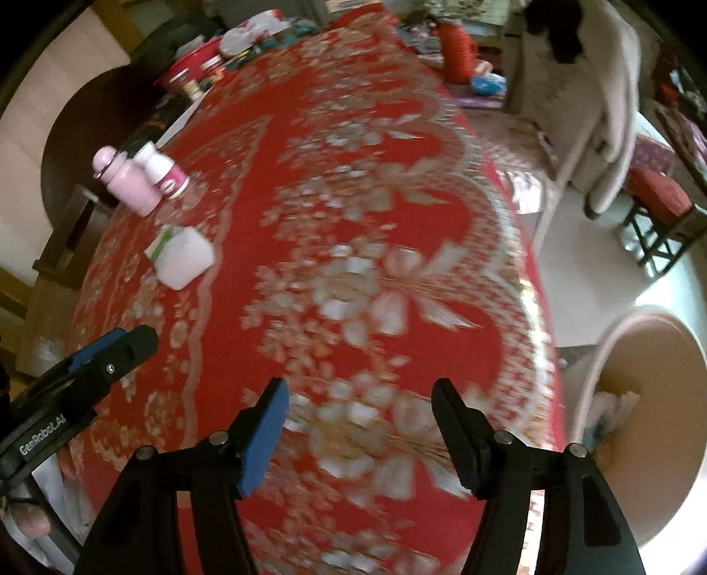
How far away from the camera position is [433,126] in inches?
9.50

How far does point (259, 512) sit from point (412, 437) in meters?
0.122

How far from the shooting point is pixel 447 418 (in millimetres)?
93

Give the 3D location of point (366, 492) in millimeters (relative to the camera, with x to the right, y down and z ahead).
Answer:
(7, 106, 139)

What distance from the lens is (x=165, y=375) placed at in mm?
216

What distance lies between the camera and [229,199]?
284 millimetres

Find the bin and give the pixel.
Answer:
[654, 398]

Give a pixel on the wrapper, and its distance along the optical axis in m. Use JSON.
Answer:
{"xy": [183, 256], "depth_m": 0.217}

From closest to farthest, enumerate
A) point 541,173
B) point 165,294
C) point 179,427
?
point 179,427
point 165,294
point 541,173

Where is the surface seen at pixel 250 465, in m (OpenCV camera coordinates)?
(-0.032, 0.046, 0.070)

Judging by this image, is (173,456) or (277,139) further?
(277,139)

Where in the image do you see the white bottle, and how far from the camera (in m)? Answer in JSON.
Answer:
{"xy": [163, 170], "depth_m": 0.300}

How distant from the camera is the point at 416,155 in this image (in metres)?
0.227

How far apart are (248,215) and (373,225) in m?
0.141

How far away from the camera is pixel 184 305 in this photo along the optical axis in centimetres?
23.9

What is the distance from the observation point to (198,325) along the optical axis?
0.222 m

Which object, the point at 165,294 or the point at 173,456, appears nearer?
the point at 173,456

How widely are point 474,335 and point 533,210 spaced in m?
0.643

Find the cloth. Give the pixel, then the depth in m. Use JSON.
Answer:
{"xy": [353, 199], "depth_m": 0.224}

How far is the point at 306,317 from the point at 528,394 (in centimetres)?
15.6

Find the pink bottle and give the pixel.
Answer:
(126,183)

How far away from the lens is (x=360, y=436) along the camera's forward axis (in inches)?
6.04
